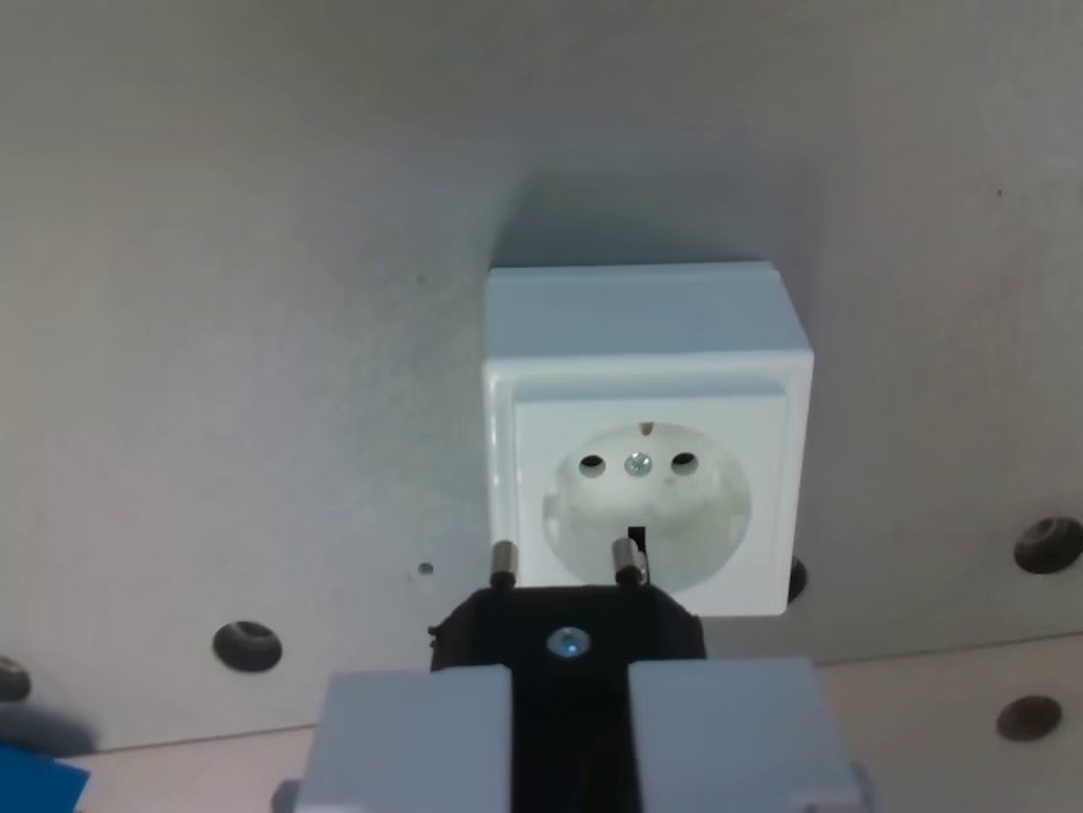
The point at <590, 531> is 4 centimetres above the table.
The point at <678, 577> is 5 centimetres above the table.
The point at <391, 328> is 0 centimetres above the table.
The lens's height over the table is 22 centimetres.
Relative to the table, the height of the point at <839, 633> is 0 centimetres.
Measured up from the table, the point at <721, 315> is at 3 centimetres.
